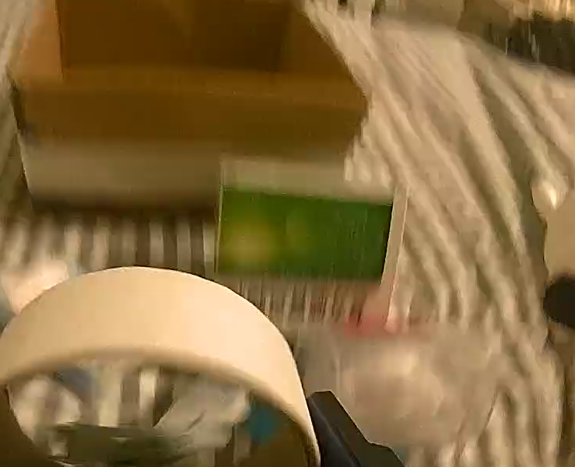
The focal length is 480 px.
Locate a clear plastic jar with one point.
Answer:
(407, 384)

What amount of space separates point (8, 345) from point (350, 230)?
0.15 meters

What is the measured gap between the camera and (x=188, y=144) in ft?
0.87

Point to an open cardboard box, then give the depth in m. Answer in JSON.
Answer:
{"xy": [185, 103], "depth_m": 0.246}

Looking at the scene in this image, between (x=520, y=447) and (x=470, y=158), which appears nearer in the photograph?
(x=520, y=447)

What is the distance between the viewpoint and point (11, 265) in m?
0.24

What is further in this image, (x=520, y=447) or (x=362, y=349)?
(x=520, y=447)

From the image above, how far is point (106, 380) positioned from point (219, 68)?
313mm

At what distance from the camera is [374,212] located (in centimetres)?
20.4

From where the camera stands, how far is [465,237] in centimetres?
36.5

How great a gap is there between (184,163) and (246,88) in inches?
2.30

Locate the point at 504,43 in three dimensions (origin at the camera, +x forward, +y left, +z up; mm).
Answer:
(1317, -721, 579)

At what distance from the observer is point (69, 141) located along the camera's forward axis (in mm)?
242

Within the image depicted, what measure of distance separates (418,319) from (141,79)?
21.4 centimetres

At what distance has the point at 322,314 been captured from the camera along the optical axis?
0.705 ft

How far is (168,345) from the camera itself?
3.15 inches

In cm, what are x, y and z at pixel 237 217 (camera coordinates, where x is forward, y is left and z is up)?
(20.1, 2.1, 0.7)

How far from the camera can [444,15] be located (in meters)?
1.85
